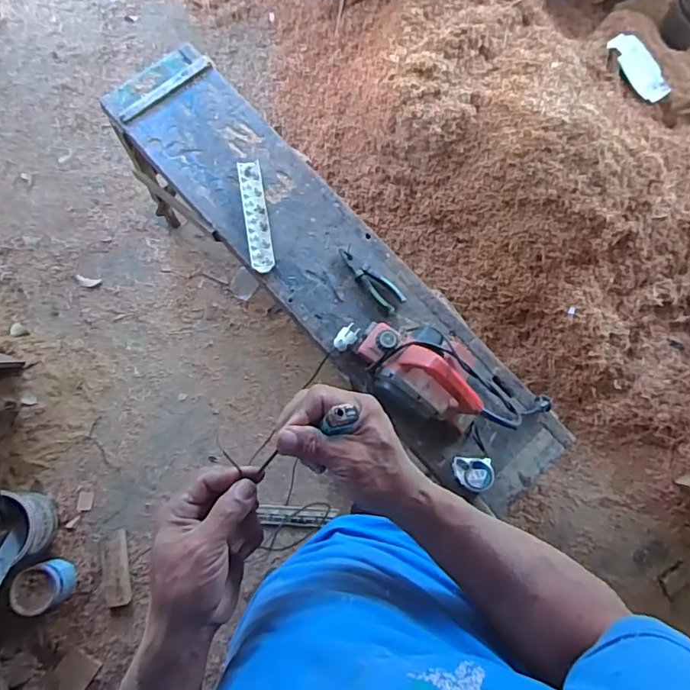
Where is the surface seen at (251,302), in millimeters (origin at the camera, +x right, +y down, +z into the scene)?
(-294, -134, 1607)

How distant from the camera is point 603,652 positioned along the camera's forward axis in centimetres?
35.2

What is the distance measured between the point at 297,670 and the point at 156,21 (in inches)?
83.04

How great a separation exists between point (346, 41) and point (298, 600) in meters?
1.64

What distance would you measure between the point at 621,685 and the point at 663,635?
0.220 ft

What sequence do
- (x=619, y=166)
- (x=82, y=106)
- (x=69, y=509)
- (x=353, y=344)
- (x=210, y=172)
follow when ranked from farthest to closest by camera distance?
(x=82, y=106) > (x=69, y=509) > (x=619, y=166) > (x=210, y=172) > (x=353, y=344)

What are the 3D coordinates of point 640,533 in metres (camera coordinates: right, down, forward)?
(0.812, 0.518, 1.423)

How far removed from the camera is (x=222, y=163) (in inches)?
46.05

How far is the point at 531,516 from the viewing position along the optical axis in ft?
4.77

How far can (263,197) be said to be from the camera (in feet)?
3.76

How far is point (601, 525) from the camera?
1.42 meters

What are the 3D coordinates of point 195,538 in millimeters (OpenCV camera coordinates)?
(-108, 139, 370)

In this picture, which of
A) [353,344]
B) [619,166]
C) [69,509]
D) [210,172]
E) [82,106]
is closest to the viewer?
[353,344]

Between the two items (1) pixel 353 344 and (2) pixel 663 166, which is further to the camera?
(2) pixel 663 166

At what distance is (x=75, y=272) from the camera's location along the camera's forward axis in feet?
5.38

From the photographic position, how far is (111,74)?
1758 millimetres

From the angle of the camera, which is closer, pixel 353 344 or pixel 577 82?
pixel 353 344

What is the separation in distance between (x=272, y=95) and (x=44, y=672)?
187.6cm

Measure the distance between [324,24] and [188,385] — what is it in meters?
1.23

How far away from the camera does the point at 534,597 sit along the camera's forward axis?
0.40 metres

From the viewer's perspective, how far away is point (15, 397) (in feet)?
4.99

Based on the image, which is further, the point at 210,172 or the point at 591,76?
the point at 591,76

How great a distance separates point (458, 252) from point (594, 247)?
347mm
